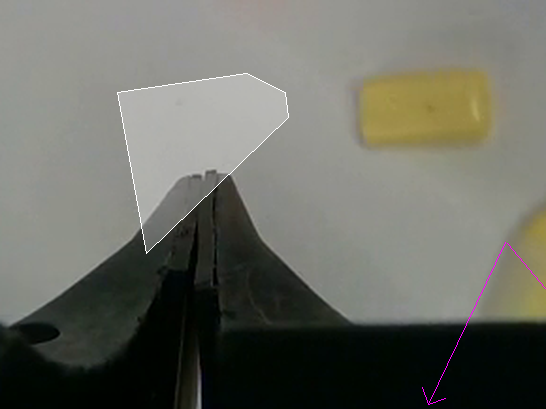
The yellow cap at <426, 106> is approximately 2.4cm in width.
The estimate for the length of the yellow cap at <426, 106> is 4.4cm.
